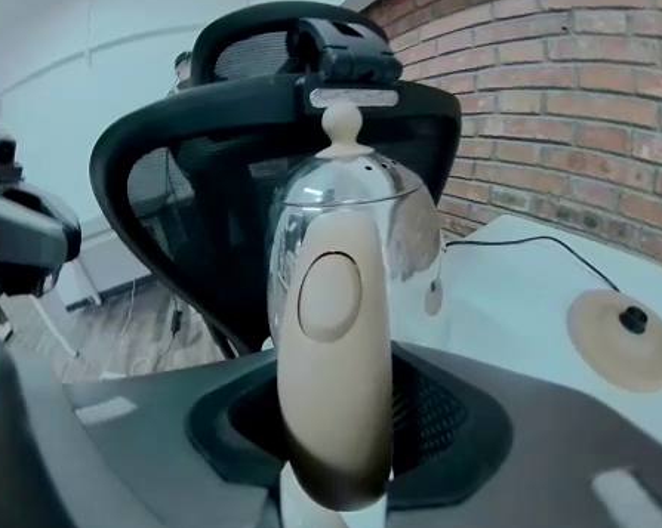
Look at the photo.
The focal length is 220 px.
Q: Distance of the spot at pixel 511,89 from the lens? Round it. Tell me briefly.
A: Somewhere near 32 cm.
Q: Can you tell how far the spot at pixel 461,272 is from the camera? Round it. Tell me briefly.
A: 31 cm from the camera.
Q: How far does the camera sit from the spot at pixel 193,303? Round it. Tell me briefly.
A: Approximately 27 cm.
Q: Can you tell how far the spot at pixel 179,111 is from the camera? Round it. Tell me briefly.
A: Estimated at 14 cm.
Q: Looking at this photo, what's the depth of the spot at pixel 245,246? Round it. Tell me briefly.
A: Roughly 26 cm.
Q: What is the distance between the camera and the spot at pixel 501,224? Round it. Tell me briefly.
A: Roughly 42 cm.
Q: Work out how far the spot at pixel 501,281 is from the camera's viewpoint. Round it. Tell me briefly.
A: Maybe 27 cm.
